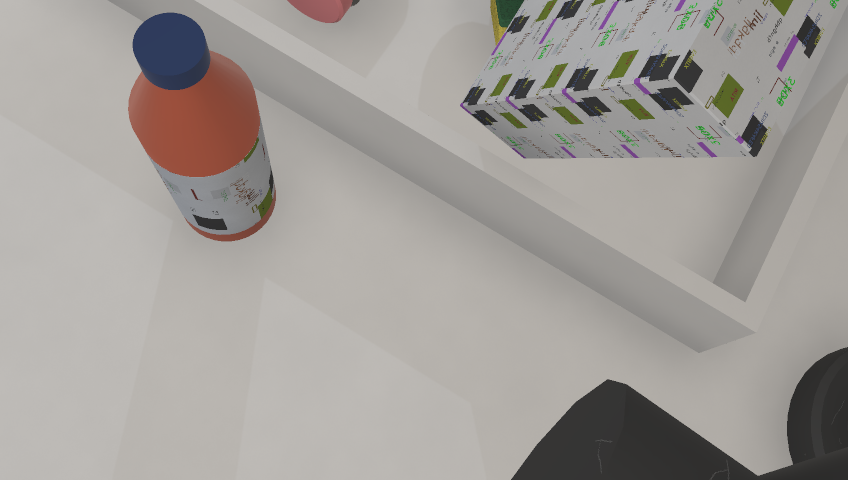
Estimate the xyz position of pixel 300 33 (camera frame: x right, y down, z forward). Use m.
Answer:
(-0.086, -0.143, 0.553)

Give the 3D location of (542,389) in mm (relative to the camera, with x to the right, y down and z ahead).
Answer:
(74, 94, 502)

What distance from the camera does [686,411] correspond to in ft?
1.664

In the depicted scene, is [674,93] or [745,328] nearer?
[674,93]

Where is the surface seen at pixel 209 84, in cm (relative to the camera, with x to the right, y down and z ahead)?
(-9.6, -7.0, 35.9)

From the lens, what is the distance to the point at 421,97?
1.799 ft

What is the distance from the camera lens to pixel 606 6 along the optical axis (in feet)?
1.306

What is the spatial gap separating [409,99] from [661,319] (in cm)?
22.1

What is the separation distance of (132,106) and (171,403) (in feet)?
0.618

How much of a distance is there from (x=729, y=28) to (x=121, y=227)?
37.1 cm

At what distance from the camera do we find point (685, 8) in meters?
0.338

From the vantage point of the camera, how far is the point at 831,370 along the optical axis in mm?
491

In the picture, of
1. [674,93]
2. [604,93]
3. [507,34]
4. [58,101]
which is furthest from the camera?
[58,101]

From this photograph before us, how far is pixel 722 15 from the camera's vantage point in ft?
1.062

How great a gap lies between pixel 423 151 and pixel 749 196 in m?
0.238

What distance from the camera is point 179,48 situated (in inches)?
13.24

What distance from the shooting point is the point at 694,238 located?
539 millimetres

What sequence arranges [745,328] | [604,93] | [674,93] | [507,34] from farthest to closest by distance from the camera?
[507,34]
[745,328]
[604,93]
[674,93]

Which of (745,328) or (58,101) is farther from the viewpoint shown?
(58,101)

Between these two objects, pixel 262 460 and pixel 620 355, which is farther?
pixel 620 355

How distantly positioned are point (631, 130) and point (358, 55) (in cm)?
23.7

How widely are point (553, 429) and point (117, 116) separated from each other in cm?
40.4

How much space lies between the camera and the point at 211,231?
48.9 cm
